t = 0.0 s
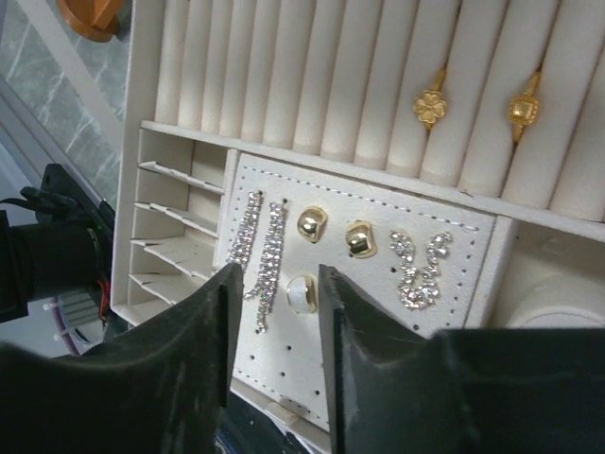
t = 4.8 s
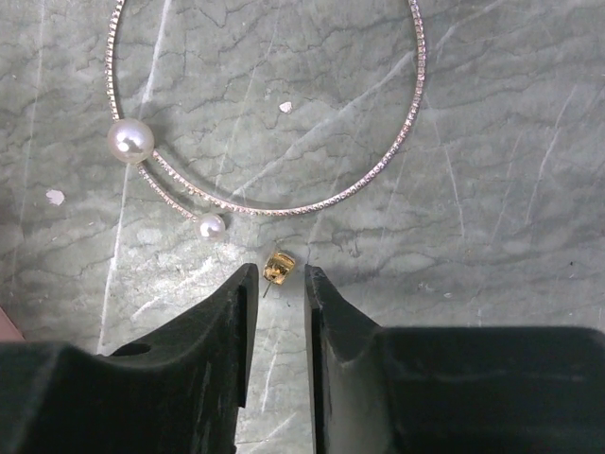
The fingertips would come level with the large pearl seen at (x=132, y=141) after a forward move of 29 mm.
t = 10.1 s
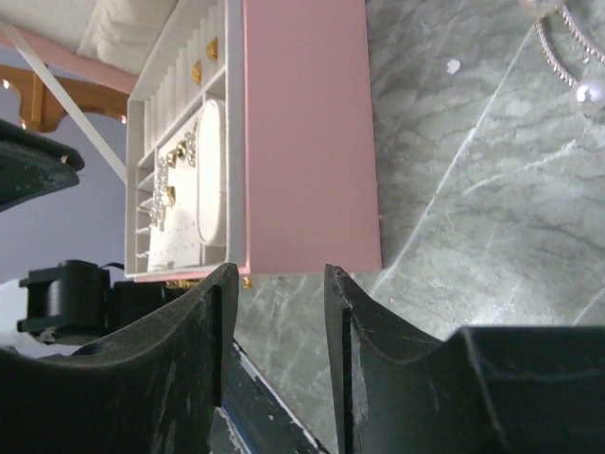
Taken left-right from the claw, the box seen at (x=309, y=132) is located 12 mm right.
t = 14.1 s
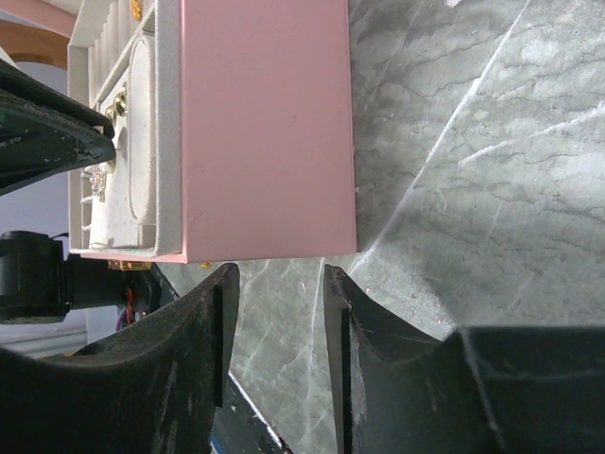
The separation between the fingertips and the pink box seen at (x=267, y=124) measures 57 mm.
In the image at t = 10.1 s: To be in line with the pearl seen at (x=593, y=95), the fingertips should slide 101 mm right.
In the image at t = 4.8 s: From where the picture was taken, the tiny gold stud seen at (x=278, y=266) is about 161 mm away.
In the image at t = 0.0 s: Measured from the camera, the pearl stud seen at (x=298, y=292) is 158 mm away.
